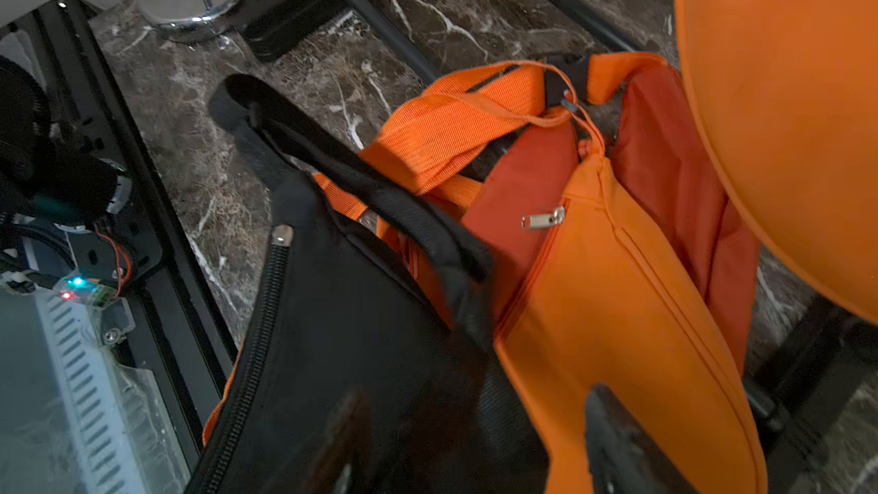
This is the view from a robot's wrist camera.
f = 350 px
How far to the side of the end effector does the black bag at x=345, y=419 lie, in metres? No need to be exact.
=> About 0.03 m left.
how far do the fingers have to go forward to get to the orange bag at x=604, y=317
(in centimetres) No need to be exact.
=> 10 cm in the pointing direction.
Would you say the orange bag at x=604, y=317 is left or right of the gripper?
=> I'm going with right.
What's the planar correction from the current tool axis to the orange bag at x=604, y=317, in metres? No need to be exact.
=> It's 0.08 m right and 0.06 m down.
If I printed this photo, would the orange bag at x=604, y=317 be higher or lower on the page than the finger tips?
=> In the photo, the orange bag at x=604, y=317 appears higher than the finger tips.
